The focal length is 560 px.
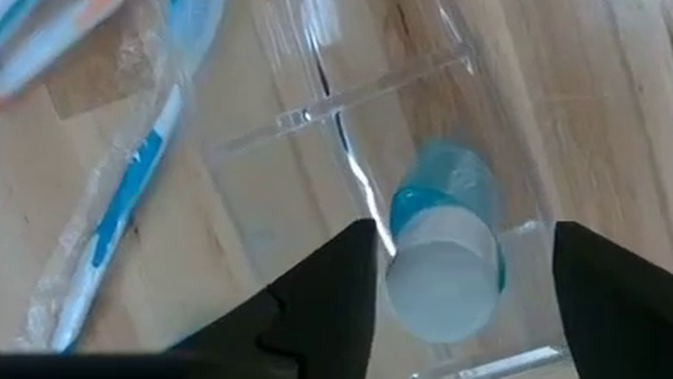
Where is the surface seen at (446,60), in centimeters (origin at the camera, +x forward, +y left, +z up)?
(18.6, -3.8, 4.4)

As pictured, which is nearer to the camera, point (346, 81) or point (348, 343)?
point (348, 343)

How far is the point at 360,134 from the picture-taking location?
7.91 inches

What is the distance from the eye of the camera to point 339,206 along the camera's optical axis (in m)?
0.21

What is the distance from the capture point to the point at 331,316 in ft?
0.24

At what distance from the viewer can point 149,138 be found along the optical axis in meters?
0.22

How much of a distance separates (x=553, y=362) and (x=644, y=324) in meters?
0.15

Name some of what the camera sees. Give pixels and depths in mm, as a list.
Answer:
- teal bottle (444, 249): 99 mm
- toothbrushing station (377, 163): 202 mm

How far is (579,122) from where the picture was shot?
0.586 feet

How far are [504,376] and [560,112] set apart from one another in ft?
0.34

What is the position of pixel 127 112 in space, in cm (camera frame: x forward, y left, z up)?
(22.4, 7.9, 3.0)

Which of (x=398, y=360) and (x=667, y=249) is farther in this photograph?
(x=398, y=360)

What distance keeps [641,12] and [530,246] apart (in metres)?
0.09

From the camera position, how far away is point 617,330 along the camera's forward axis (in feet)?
0.24

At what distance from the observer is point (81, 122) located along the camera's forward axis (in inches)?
9.08

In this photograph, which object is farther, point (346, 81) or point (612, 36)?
point (346, 81)

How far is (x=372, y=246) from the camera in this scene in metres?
0.10
